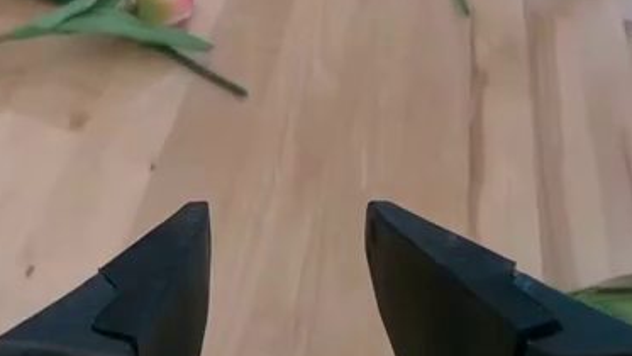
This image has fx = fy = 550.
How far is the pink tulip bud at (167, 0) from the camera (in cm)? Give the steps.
True size ≈ 4.2 cm
Endpoints: (129, 0), (194, 0)
Size in the image = 194 - 129 = 65 px
Depth = focal length × true size / size in the image = 550 × 4.2 / 65 = 35.5 cm
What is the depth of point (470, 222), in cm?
33.4
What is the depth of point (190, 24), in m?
0.377
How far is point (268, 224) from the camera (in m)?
0.307
